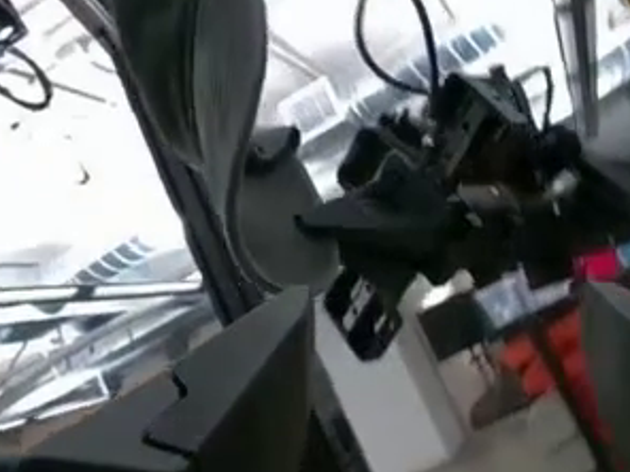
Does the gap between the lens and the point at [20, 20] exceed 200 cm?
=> Yes.
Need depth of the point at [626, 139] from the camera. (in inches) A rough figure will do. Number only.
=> 186
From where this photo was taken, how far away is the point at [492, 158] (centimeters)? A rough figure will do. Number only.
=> 37
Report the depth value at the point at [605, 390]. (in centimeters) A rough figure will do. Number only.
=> 9
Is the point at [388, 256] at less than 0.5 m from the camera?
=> Yes.
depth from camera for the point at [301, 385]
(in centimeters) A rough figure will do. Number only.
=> 9
